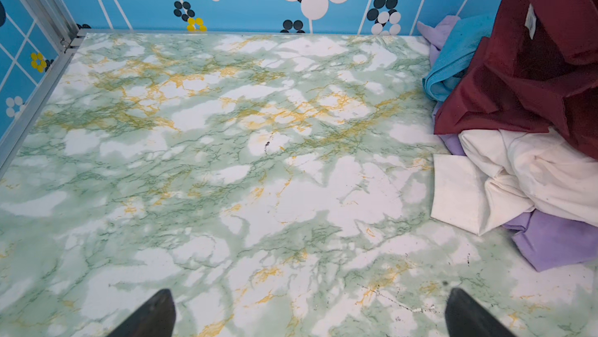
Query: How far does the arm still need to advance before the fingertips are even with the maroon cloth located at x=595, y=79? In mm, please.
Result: Around 197 millimetres to go.
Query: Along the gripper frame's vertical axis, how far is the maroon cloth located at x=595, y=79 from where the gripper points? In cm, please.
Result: It's 2.1 centimetres up in the gripper's frame.
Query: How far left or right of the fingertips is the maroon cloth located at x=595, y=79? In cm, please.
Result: Roughly 27.9 centimetres to the right.
